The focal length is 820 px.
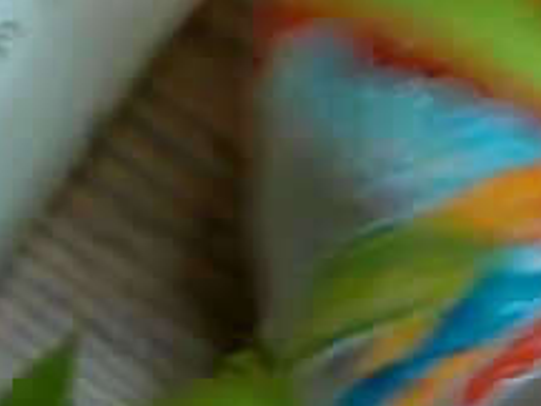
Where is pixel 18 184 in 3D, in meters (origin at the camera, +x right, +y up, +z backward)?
(-0.029, 0.002, -0.093)

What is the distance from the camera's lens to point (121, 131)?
12.9 cm

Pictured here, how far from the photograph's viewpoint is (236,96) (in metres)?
0.129

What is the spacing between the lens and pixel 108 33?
9.4 cm

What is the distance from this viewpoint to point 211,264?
132 mm

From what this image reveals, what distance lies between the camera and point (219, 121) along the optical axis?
5.11 inches

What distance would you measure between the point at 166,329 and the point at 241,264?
0.053 ft

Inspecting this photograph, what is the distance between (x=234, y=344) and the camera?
0.133 metres

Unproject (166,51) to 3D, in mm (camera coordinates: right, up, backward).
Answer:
(-17, 24, -128)

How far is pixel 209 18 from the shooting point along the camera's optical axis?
0.128 meters

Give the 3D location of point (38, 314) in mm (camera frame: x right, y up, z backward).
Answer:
(-38, -18, -132)

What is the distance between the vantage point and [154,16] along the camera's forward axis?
0.098 metres

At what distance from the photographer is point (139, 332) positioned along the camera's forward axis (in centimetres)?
13.3
